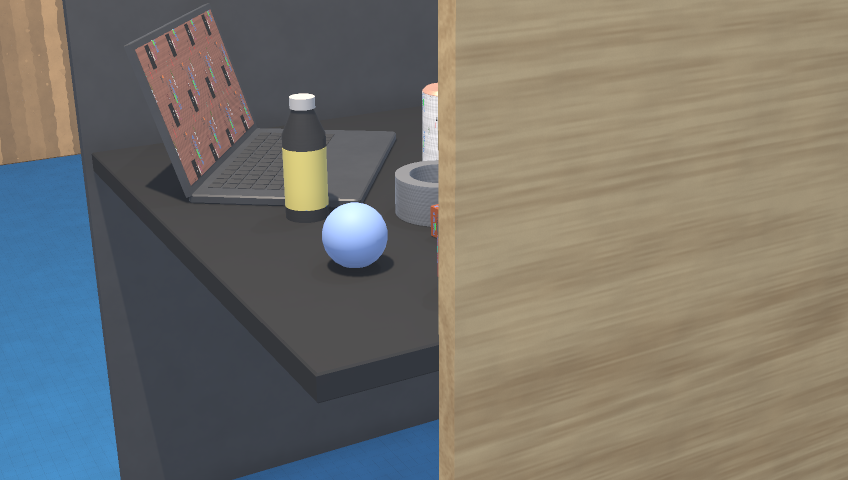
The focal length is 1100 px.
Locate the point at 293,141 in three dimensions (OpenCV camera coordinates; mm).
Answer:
(-150, -113, 1268)

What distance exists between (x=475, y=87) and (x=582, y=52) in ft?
0.253

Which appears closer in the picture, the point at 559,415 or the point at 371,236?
the point at 559,415

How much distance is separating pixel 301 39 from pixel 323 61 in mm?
52

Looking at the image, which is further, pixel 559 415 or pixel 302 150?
pixel 302 150

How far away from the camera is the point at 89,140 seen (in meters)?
1.585

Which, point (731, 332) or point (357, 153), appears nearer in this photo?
point (731, 332)

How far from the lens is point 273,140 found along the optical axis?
5.226ft

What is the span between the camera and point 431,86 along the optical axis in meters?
1.425

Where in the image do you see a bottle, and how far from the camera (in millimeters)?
[304, 162], 1275 millimeters

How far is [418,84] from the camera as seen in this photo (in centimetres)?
182.5

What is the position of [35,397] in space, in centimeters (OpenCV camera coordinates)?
(-76.1, 30.8, 216.0)

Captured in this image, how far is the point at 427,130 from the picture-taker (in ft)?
4.662

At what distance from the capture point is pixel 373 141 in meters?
1.588

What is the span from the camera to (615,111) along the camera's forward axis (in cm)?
69.5

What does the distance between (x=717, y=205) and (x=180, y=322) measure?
1152 millimetres

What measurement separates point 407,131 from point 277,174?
304mm

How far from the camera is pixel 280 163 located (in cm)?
148.5
